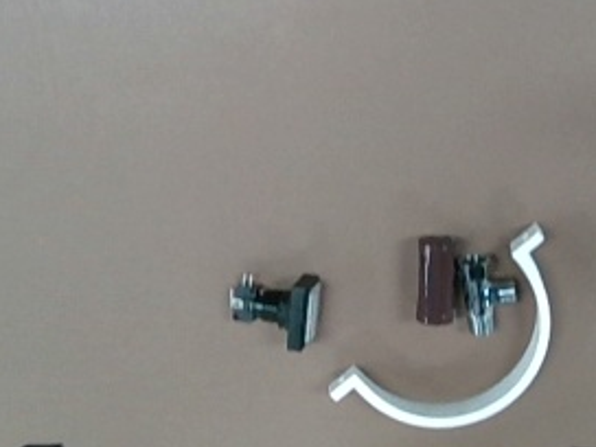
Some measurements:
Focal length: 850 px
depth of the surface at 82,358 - 686 millimeters
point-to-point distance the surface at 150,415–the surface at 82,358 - 70 millimeters
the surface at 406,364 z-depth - 654 millimeters
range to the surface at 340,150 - 619 millimeters
